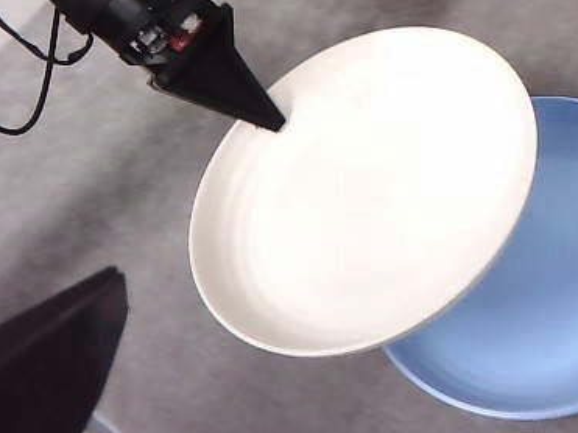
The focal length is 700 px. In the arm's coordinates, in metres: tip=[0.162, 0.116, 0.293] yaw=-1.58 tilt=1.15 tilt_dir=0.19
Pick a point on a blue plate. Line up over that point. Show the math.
Blue plate: at (546, 340)
Spot straight below the gripper: below the image
Error right in the image ≈ -0.019 m
Error up in the image ≈ 0.106 m
Image right, in the arm's axes = (cos(yaw), sin(yaw)) = (cos(-1.58), sin(-1.58)) = (-0.009, -1.000)
Image up, in the arm's axes = (-sin(yaw), cos(yaw)) = (1.000, -0.009)
Move = error right × image right + error up × image up = -0.019 × (-0.009, -1.000) + 0.106 × (1.000, -0.009) = (0.106, 0.018) m
New position = tip + move = (0.162, 0.116) + (0.106, 0.018) = (0.268, 0.134) m
Length of the move = √(0.106² + 0.018²) = 0.108 m
Lined up to begin with (within 0.02 m)? 0.108 ≥ 0.02, so no
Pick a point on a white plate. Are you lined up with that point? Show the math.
White plate: at (345, 223)
Spot straight below the gripper: below the image
Error right in the image ≈ -0.103 m
Error up in the image ≈ 0.155 m
Image right, in the arm's axes = (cos(yaw), sin(yaw)) = (cos(-1.58), sin(-1.58)) = (-0.009, -1.000)
Image up, in the arm's axes = (-sin(yaw), cos(yaw)) = (1.000, -0.009)
Move = error right × image right + error up × image up = -0.103 × (-0.009, -1.000) + 0.155 × (1.000, -0.009) = (0.156, 0.102) m
New position = tip + move = (0.162, 0.116) + (0.156, 0.102) = (0.318, 0.218) m
Length of the move = √(0.156² + 0.102²) = 0.186 m
Lined up (within 0.02 m)? 0.186 ≥ 0.02, so no
